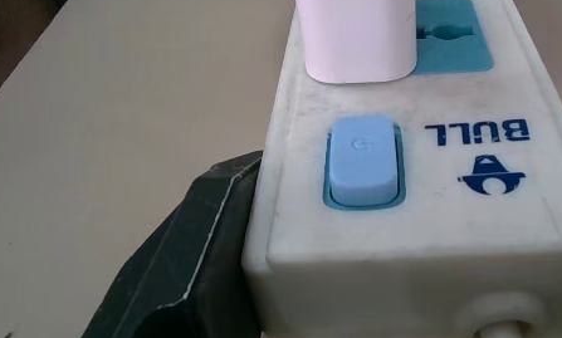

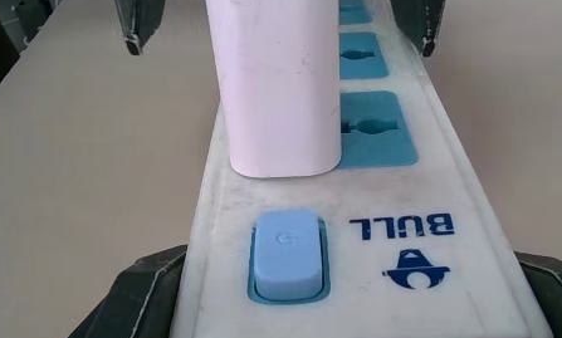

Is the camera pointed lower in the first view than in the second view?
Yes
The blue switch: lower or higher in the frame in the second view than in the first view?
Lower
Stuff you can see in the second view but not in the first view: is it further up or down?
Up
